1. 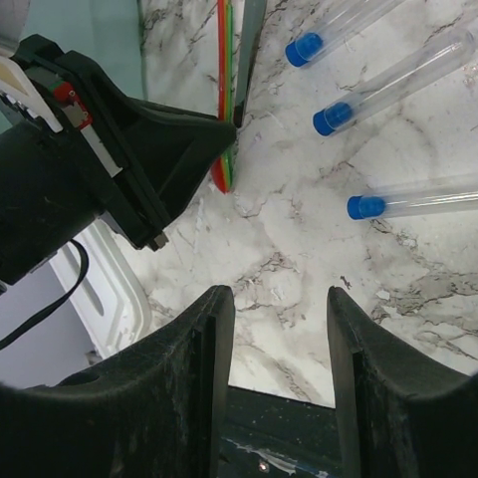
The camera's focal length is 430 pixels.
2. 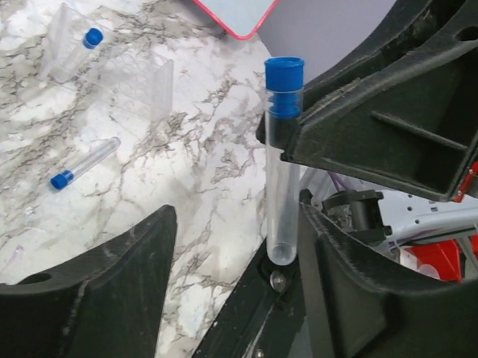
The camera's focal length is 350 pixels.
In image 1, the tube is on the right.
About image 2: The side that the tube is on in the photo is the left.
